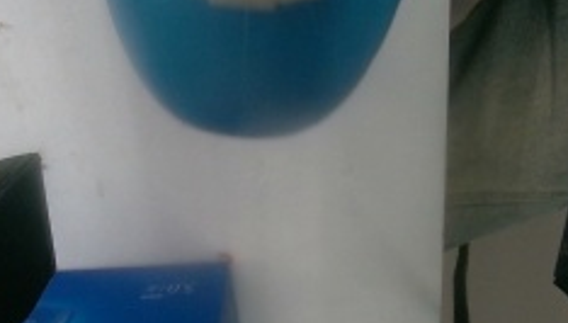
Check: the spot at (270, 161) nearer than 140 millimeters to camera? Write 1 for yes and 0 for no.
0
closest to cam between the spot at (302, 241) and the spot at (542, 302)?
The spot at (302, 241)
How far does the spot at (557, 188) lie from the point of view of this shot?
~459 millimeters
